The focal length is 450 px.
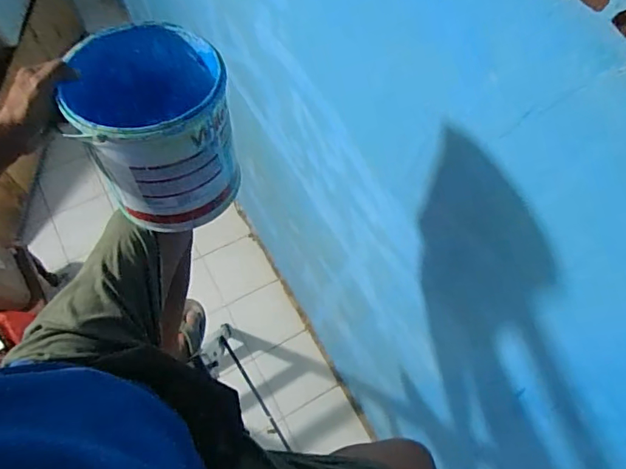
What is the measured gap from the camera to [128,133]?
465mm

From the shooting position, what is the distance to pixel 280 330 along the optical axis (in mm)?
2406

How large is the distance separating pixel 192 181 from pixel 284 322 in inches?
76.46

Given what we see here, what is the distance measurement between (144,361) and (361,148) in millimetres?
680

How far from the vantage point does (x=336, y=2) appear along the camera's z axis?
1250 mm

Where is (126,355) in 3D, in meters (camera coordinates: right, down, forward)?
(-0.230, 0.149, 0.562)

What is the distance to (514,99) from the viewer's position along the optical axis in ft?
1.939

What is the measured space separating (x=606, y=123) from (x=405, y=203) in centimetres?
50.8

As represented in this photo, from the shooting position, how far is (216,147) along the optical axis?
552mm

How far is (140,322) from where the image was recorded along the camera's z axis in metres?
0.580

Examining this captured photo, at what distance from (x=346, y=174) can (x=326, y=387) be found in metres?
1.444

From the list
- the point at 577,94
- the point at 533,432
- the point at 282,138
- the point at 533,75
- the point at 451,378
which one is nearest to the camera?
the point at 577,94

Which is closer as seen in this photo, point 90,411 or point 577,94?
point 90,411

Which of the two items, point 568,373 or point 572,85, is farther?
point 568,373

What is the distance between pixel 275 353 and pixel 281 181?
0.955 meters

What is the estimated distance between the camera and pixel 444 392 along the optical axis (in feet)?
4.147

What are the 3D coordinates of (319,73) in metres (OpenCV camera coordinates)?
(0.020, -0.501, 1.419)

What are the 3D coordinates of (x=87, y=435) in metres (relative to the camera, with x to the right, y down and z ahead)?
(-0.185, 0.164, 0.372)

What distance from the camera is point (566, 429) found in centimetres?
81.9

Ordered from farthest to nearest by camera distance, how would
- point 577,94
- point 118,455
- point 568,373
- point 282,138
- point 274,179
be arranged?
point 274,179, point 282,138, point 568,373, point 577,94, point 118,455

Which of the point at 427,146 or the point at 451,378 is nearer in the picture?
the point at 427,146

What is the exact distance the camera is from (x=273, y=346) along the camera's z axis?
236.7cm

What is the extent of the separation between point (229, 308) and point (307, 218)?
0.768 metres
